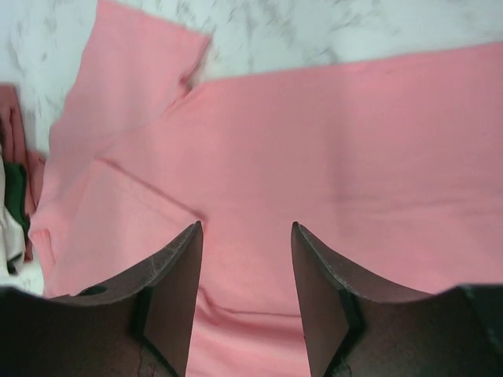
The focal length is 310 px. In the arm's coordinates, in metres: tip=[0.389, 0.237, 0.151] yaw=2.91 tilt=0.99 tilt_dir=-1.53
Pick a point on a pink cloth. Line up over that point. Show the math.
Pink cloth: pixel (378, 153)
Going straight down, the gripper lands at: (304, 222)
Error right in the picture ≈ 0.063 m
Error up in the picture ≈ 0.057 m
Picture right, in the arm's axes = (cos(yaw), sin(yaw)) = (cos(2.91), sin(2.91)) = (-0.973, 0.230)
Picture up, in the arm's axes = (-sin(yaw), cos(yaw)) = (-0.230, -0.973)
Move = error right × picture right + error up × picture up = 0.063 × (-0.973, 0.230) + 0.057 × (-0.230, -0.973) = (-0.074, -0.041) m
Target = tip + move = (0.389, 0.237) + (-0.074, -0.041) = (0.315, 0.196) m
Length of the move = √((-0.074)² + (-0.041)²) = 0.085 m
Lined up already (within 0.02 m)? 0.085 ≥ 0.02, so no
